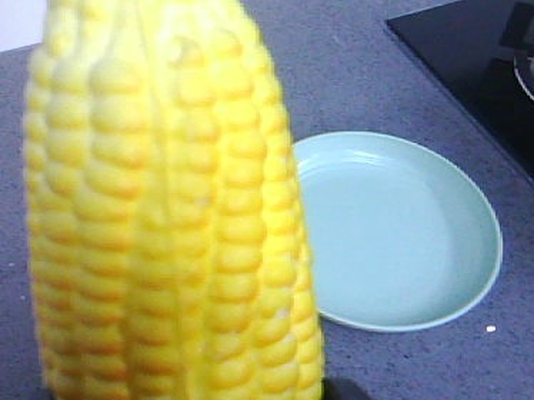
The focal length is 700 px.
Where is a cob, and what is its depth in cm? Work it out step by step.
Pixel: (179, 327)
Opposite edges: (33, 298), (309, 273)
Apparent span = √((309 - 33)² + (298 - 273)²) = 277 px
Actual span ≈ 3.9 cm
Depth = focal length × actual span / apparent span = 700 × 3.9 / 277 = 9.9 cm
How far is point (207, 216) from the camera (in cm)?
8.8
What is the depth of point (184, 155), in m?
0.086
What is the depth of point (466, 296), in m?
0.487
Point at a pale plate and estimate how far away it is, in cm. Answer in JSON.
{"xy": [403, 230], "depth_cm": 53.5}
